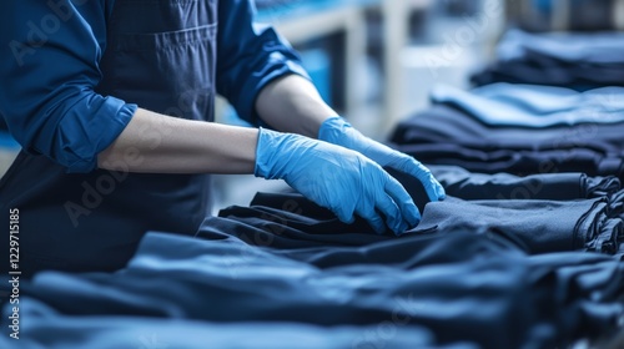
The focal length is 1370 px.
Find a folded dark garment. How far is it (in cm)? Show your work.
Location: (523, 185)
Edge pixels: (433, 175), (618, 190)
Apparent span = sqrt((618 - 433)**2 + (190 - 175)**2) = 186 px
Actual span ~ 22.9 cm
Depth = focal length * actual span / apparent span = 1370 * 22.9 / 186 = 168.7 cm
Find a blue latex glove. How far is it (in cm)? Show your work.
Location: (336, 180)
Edge pixels: (258, 142), (418, 218)
Apparent span = sqrt((418 - 258)**2 + (218 - 142)**2) = 177 px
Actual span ~ 20.5 cm
Depth = focal length * actual span / apparent span = 1370 * 20.5 / 177 = 158.7 cm
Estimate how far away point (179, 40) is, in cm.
176.4
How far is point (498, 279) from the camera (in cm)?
126.4
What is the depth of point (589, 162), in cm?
183.4
